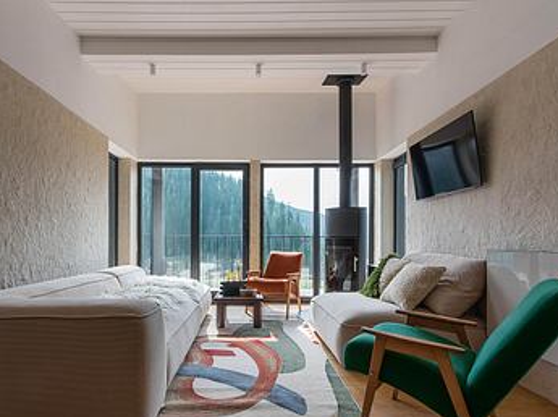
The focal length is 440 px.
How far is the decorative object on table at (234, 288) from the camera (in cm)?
444.1
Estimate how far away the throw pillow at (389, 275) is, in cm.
396.3
